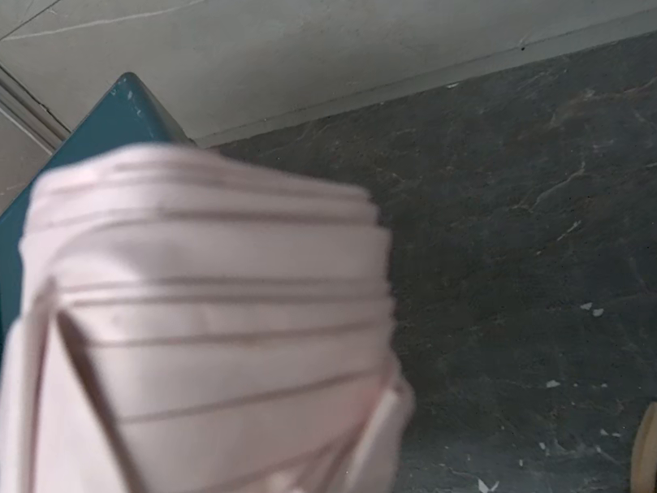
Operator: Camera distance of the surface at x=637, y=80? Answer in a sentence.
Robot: Along the camera's viewing axis, the surface at x=637, y=80 is 497 millimeters out.
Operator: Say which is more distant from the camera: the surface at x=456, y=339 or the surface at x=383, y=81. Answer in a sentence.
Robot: Out of the surface at x=456, y=339 and the surface at x=383, y=81, the one further from the camera is the surface at x=383, y=81.
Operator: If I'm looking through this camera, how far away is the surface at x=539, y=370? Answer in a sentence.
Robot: In camera coordinates, the surface at x=539, y=370 has a depth of 412 millimeters.
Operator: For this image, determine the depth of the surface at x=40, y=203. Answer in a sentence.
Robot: The surface at x=40, y=203 lies at roughly 63 millimeters from the camera.
